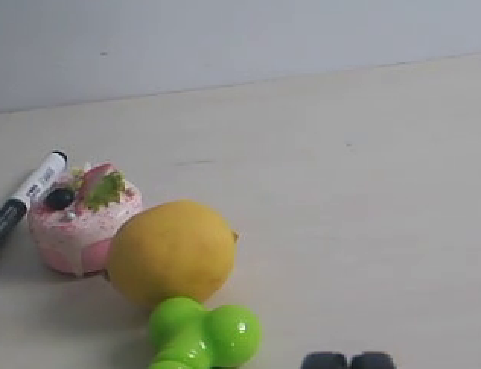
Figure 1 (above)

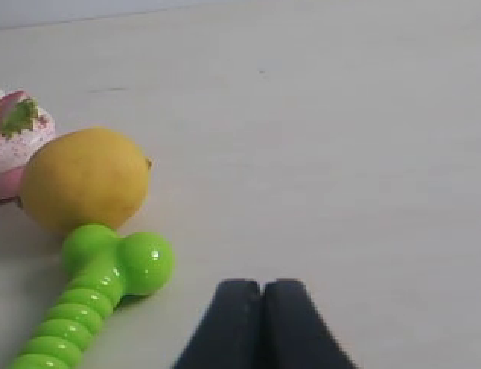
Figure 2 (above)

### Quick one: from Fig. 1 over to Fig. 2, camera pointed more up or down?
down

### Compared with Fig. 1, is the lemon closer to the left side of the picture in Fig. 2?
yes

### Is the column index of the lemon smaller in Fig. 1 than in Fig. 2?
no

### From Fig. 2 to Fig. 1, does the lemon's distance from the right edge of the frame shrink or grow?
shrink

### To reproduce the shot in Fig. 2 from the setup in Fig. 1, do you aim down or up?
down

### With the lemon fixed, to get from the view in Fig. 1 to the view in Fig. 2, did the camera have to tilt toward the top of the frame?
no

